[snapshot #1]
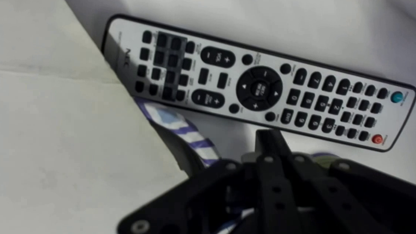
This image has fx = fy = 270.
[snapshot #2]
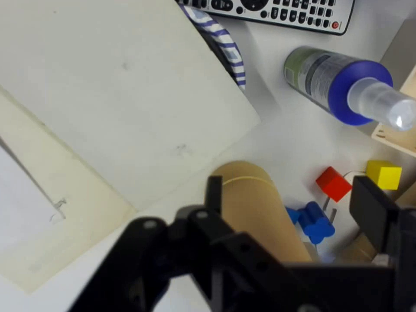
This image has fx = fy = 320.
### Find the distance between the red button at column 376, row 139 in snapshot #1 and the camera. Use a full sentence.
The camera sees the red button at column 376, row 139 in snapshot #1 at a depth of 7.3 inches.

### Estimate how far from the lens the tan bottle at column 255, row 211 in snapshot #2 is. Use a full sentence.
Looking through the camera, the tan bottle at column 255, row 211 in snapshot #2 is about 11.5 inches away.

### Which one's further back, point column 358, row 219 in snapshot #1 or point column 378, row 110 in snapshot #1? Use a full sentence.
For point column 358, row 219 in snapshot #1 versus point column 378, row 110 in snapshot #1, the deeper object is point column 378, row 110 in snapshot #1.

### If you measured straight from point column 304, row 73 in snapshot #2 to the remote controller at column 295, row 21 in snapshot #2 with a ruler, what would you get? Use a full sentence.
Point column 304, row 73 in snapshot #2 and the remote controller at column 295, row 21 in snapshot #2 sit about 2.7 inches from each other.

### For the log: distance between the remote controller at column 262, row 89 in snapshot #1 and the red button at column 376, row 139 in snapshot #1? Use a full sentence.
The Euclidean distance from the remote controller at column 262, row 89 in snapshot #1 to the red button at column 376, row 139 in snapshot #1 measures 3.5 inches.

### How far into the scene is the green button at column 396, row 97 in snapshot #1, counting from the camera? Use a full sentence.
Along the camera's viewing axis, the green button at column 396, row 97 in snapshot #1 is 7.1 inches out.

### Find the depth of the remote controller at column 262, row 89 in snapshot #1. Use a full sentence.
The z-distance from the camera to the remote controller at column 262, row 89 in snapshot #1 is 6.9 inches.

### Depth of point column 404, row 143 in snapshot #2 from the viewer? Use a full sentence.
The estimated depth of point column 404, row 143 in snapshot #2 from the camera is 15.1 inches.

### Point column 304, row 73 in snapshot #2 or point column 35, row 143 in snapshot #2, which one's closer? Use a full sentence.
Checking point column 35, row 143 in snapshot #2 against point column 304, row 73 in snapshot #2, the one with less depth is point column 304, row 73 in snapshot #2.

